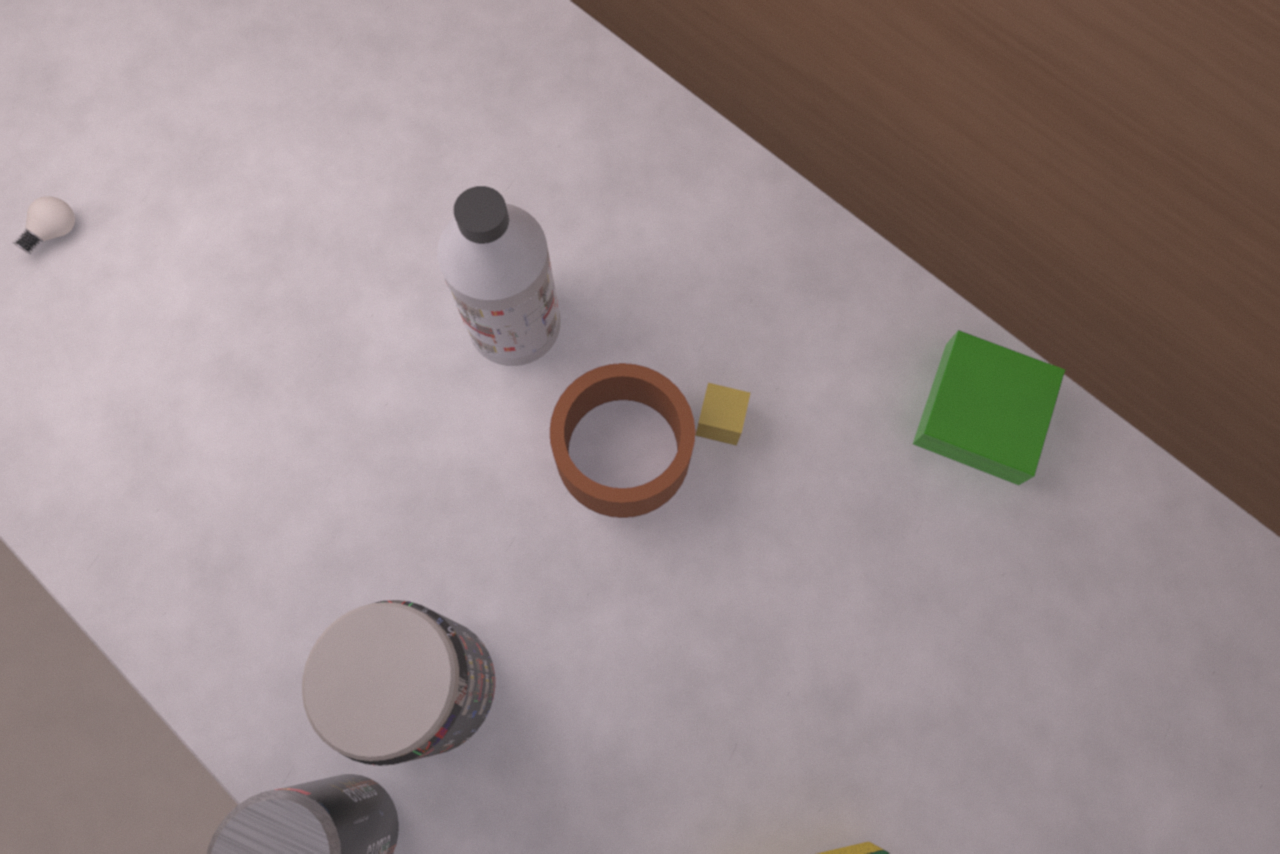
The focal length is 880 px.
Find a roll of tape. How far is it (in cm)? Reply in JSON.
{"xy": [620, 389], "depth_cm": 60.9}
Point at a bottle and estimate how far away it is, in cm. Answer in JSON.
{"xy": [500, 277], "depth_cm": 52.6}
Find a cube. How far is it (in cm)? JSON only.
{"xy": [723, 414], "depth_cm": 59.6}
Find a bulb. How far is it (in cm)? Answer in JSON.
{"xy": [45, 222], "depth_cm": 64.2}
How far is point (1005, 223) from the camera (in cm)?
81.8
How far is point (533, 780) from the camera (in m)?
0.553
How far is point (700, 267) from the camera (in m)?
0.663
